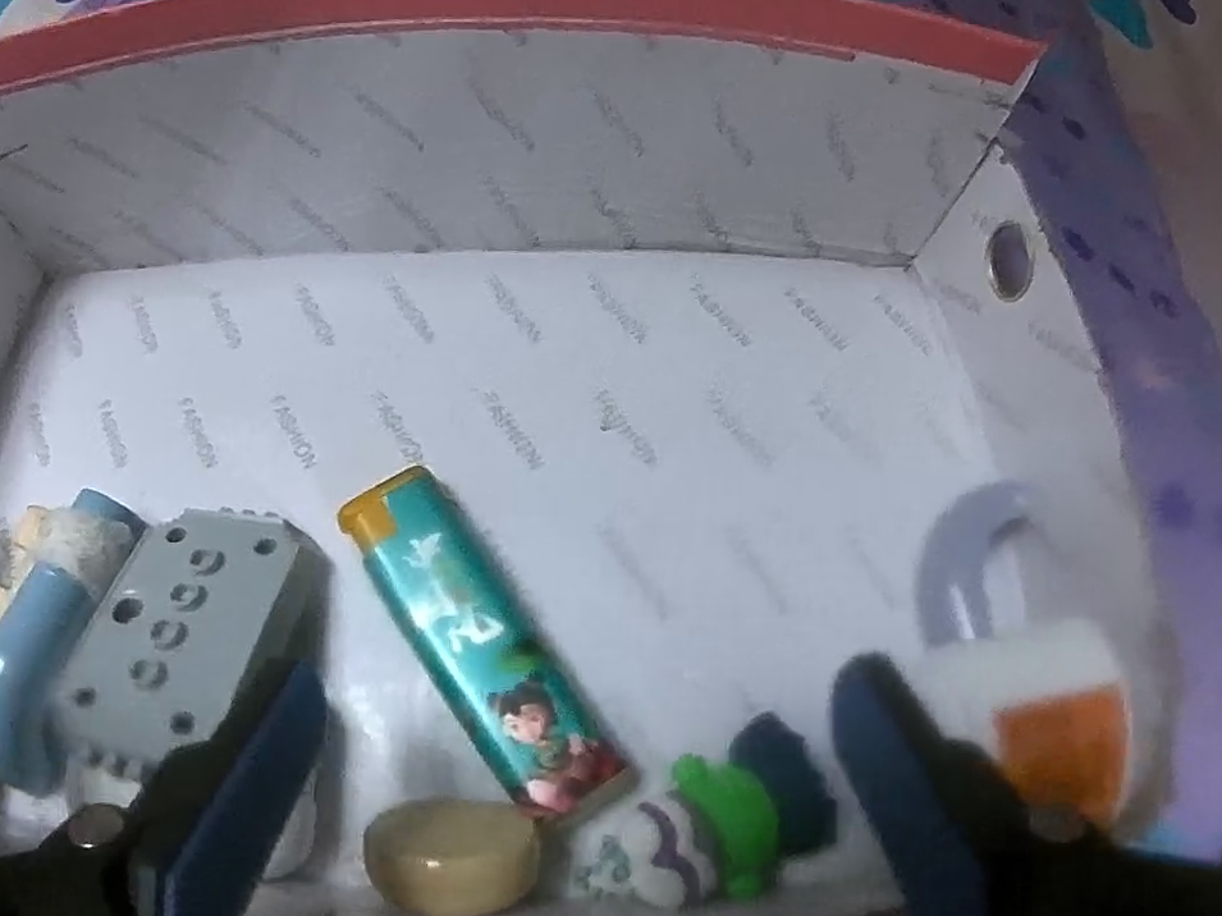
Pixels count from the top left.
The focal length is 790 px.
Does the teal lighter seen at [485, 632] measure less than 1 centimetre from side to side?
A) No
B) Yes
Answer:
A
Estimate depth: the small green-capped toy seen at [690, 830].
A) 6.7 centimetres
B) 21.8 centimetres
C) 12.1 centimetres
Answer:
C
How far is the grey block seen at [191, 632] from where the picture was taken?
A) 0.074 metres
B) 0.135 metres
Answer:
B
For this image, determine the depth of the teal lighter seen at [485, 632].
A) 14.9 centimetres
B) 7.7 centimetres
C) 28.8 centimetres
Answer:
A
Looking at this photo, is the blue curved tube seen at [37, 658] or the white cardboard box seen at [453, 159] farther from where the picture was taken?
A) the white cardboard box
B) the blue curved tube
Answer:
A
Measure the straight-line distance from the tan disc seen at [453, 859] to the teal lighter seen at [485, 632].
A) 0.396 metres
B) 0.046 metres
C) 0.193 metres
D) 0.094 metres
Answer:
B
